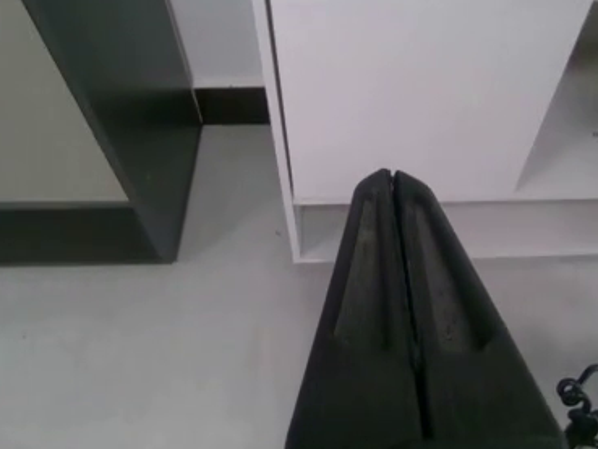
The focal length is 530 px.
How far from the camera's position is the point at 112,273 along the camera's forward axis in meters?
0.670

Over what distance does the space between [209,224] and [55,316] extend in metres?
0.206

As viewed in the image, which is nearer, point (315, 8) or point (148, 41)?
point (315, 8)

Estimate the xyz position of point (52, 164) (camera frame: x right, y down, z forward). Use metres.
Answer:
(-0.229, -0.056, 0.516)

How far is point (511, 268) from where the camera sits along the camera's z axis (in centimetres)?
64.0

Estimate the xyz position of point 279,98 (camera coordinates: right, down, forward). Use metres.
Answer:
(-0.015, -0.106, 0.445)

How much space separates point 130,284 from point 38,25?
0.342 metres

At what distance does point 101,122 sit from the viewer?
478 millimetres

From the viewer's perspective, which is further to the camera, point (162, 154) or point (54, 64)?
point (162, 154)

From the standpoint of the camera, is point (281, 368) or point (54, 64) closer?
point (54, 64)

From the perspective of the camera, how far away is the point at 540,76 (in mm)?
408

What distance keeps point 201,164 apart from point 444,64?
430mm

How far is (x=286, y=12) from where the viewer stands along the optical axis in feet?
1.224

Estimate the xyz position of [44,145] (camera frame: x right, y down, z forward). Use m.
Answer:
(-0.227, -0.072, 0.496)

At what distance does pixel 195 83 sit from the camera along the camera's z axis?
2.458 ft

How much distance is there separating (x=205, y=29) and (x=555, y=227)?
510 millimetres

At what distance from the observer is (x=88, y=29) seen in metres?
0.453

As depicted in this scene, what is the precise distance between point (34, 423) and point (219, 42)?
491 millimetres

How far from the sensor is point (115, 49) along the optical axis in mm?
505

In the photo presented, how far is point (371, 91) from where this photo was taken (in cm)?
42.9

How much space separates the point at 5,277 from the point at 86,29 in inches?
14.39
